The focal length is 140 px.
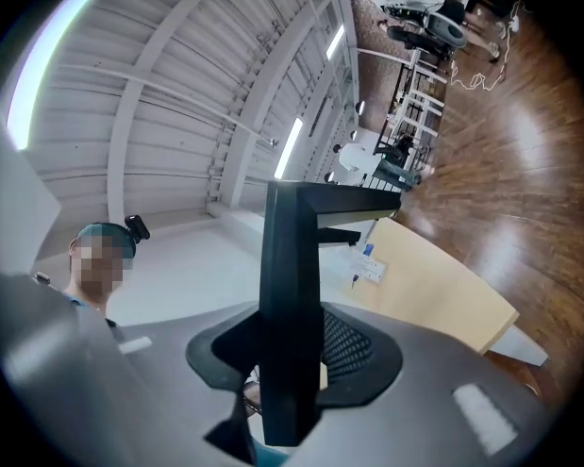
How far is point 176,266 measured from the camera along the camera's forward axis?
1.094 m

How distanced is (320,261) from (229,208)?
1616mm

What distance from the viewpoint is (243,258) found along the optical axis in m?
1.599

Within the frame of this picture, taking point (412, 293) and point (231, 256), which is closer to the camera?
point (412, 293)

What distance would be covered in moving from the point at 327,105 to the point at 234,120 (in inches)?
137.85

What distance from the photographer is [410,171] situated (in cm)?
248.9

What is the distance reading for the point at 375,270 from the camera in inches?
20.04

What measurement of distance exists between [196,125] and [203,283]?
6.006 ft

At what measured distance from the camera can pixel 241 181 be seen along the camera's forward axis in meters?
2.081

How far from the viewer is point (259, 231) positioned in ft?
5.872

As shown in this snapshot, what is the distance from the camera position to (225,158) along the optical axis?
6.499 feet

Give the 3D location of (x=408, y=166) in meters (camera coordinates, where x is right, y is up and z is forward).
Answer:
(2.779, 1.617, 2.627)

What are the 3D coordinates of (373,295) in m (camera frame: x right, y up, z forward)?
(0.322, -0.250, 0.492)

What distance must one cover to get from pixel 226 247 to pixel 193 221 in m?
0.599

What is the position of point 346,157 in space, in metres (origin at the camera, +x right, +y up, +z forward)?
(1.046, 1.475, 2.427)

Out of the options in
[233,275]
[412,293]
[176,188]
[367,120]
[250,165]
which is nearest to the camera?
[412,293]

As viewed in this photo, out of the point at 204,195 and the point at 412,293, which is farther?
the point at 204,195

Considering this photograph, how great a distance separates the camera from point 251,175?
2.723m

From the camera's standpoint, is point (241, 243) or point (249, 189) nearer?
point (241, 243)

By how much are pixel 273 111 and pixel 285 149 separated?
91.3 centimetres

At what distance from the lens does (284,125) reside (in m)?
2.767

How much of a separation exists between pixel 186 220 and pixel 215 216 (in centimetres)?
48.1

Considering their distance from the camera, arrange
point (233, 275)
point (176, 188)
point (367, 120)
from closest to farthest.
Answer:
1. point (233, 275)
2. point (176, 188)
3. point (367, 120)
